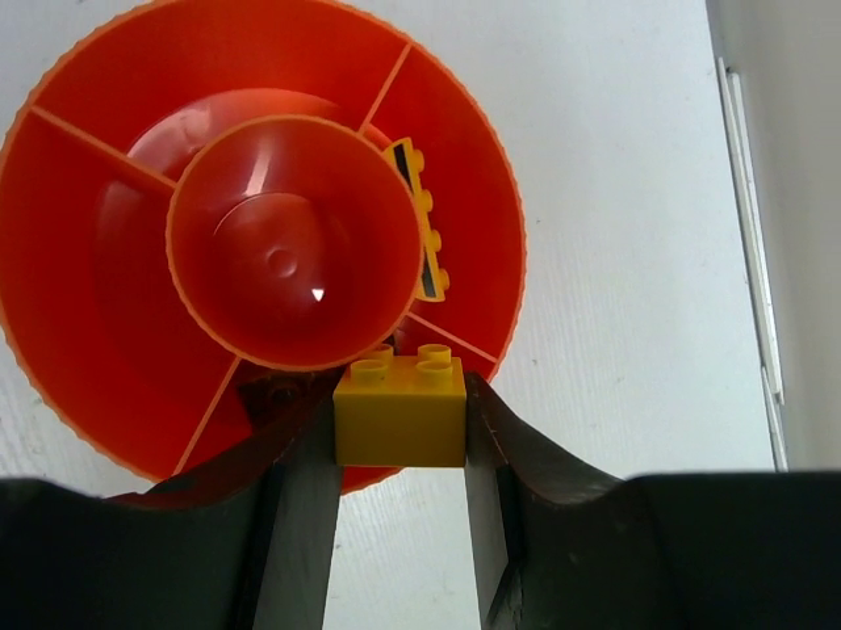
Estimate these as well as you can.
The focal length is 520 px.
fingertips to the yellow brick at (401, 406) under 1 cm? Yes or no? No.
